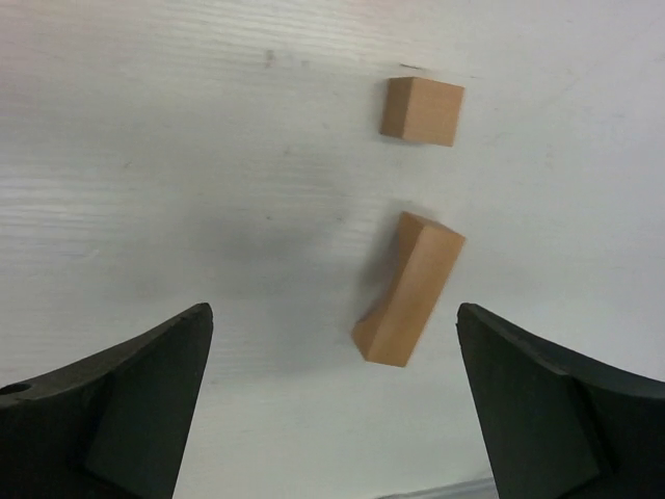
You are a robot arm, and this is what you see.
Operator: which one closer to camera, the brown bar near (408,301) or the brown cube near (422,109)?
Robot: the brown cube
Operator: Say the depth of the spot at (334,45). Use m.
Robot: 0.167 m
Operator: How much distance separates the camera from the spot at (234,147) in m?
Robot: 0.171 m
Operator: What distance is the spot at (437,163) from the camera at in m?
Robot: 0.199 m
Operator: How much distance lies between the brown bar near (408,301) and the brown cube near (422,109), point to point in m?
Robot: 0.085 m
